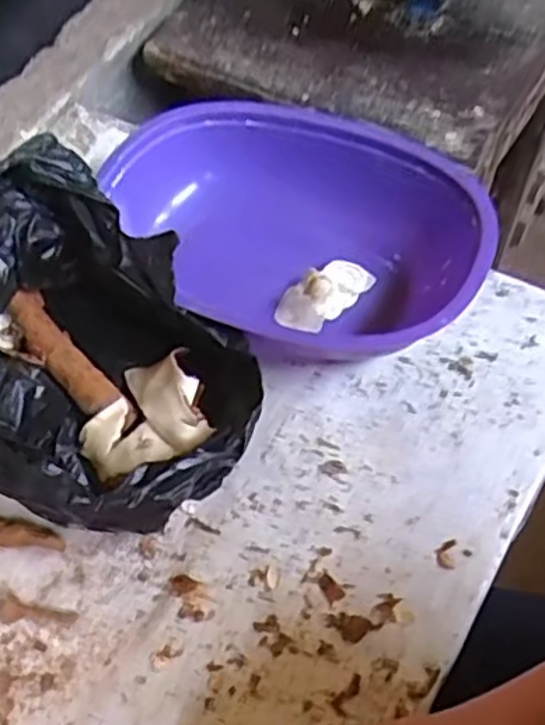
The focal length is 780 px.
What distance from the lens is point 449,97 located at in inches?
30.30

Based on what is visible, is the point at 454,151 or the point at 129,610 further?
the point at 454,151

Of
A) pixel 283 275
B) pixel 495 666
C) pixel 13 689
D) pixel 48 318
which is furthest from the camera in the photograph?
pixel 283 275

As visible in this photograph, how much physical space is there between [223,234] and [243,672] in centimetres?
37.4

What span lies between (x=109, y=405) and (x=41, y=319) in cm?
10.3

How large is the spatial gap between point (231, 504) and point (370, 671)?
0.494 feet

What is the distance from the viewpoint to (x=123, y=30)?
2.813 ft

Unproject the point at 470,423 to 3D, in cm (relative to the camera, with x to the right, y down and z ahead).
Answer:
(14.6, 4.7, 58.6)

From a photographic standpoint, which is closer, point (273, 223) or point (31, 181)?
point (31, 181)

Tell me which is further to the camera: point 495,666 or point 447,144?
point 447,144

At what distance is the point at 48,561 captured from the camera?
0.529 m

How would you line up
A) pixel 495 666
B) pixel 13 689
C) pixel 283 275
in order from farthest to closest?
pixel 283 275
pixel 495 666
pixel 13 689

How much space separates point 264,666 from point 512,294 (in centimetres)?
36.3

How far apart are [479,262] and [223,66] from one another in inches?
13.93

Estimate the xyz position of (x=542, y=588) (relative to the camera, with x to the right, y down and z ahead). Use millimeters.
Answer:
(401, 336, 1134)

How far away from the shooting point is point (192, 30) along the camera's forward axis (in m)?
0.821

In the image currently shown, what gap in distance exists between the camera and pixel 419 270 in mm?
641

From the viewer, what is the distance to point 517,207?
111.6 centimetres

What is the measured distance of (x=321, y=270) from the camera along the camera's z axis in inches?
25.36

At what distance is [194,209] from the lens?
686 mm

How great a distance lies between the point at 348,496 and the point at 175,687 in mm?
180

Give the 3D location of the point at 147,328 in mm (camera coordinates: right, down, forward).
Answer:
(-101, -25, 640)

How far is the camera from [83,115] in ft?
2.590
